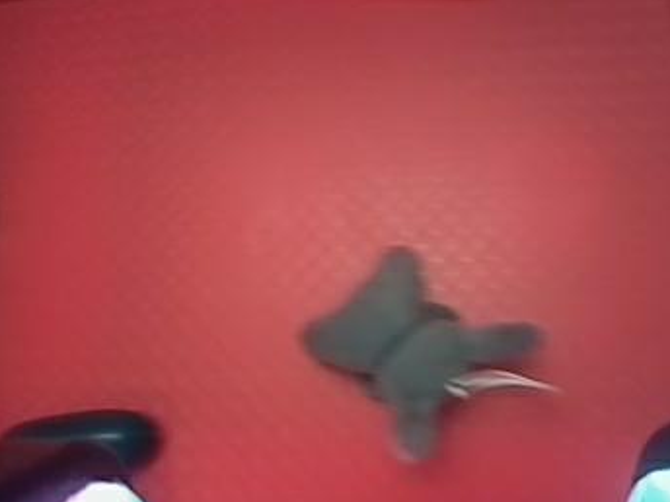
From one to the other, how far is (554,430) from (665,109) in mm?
151

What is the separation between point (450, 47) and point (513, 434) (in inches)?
6.98

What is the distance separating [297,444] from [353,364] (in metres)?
0.042

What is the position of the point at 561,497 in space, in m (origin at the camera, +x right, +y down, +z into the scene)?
(0.092, 0.100, 0.254)

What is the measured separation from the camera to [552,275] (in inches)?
10.75

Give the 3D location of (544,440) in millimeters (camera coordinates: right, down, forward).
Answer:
(86, 79, 260)

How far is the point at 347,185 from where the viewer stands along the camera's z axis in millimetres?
294

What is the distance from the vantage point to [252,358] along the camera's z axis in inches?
11.24

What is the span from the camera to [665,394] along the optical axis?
0.256 metres

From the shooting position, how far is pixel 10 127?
1.089 ft

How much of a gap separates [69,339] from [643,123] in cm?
28.0

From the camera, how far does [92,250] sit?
12.07 inches

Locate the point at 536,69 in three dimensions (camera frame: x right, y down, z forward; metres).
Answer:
(0.092, -0.084, 0.290)

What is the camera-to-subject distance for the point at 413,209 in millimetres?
287

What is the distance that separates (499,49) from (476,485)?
0.195m

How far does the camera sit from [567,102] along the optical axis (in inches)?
11.20

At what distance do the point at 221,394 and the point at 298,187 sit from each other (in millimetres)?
99

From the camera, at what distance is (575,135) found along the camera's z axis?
11.08 inches
